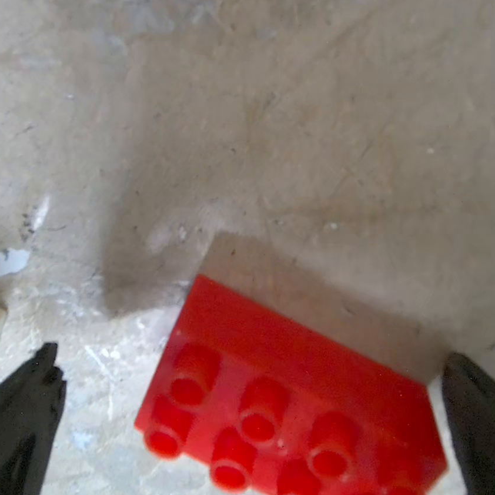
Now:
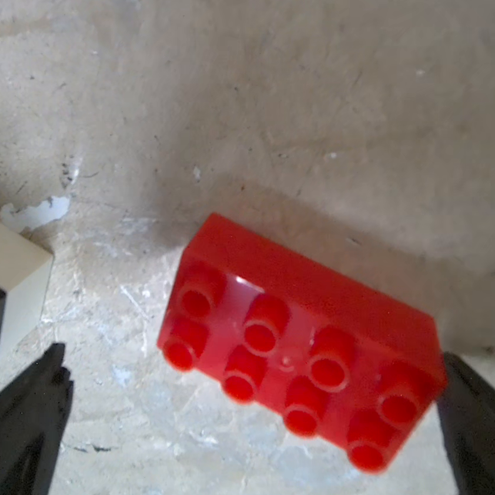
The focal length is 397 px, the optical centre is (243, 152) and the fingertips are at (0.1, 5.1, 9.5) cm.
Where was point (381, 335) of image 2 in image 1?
[382, 420]
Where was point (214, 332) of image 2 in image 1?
[203, 417]
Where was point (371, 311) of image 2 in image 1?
[372, 392]
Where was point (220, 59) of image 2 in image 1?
[217, 117]
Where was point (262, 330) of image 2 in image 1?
[261, 420]
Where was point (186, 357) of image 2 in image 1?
[170, 444]
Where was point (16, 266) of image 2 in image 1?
out of view
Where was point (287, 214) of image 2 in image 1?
[280, 281]
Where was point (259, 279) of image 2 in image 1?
[255, 360]
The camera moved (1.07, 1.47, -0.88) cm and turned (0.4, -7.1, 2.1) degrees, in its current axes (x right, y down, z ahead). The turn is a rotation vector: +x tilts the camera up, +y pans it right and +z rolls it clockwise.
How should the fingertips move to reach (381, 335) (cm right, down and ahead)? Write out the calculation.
Match in image 1: (382, 420)
Lens distortion: small
Without the rotation = (382, 420) rotated by (-0.4, 7.1, -2.1) degrees = (452, 433)
Disparity in y = 433 - 335 = 98 px
Pixels from centre = 433 - 152 = 281 px
Depth = (focal length * move down - pixels from centre * move ahead) / disparity = (397 * 1.47 - 281 * (-0.88)) / 98 = (583.59 - (-247.28)) / 98 = 830.87 / 98 = 8.5 cm
Right of the camera ~ 2.9 cm
Down from the camera ~ 3.6 cm
From the fingertips = (right, down, depth) - fingertips = (2.9, 3.6, 8.5) - (0.1, 5.1, 9.5) = (2.8, -1.5, -1.0) cm
Would the fingertips close on that exact spot? maybe
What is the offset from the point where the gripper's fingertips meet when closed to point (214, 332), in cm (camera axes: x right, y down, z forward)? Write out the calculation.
Match in image 1: (203, 417)
Lens distortion: small
Without the rotation = (203, 417) rotated by (-0.4, 7.1, -2.1) degrees = (262, 421)
Disparity in y = 421 - 332 = 89 px
Pixels from centre = 421 - 152 = 269 px
Depth = (focal length * move down - pixels from centre * move ahead) / disparity = (397 * 1.47 - 269 * (-0.88)) / 89 = (583.59 - (-236.72)) / 89 = 820.31 / 89 = 9.2 cm
Right of the camera ~ -0.7 cm
Down from the camera ~ 3.9 cm
From the fingertips = (right, down, depth) - fingertips = (-0.7, 3.9, 9.2) - (0.1, 5.1, 9.5) = (-0.8, -1.2, -0.3) cm
Would the fingertips close on that exact spot? maybe
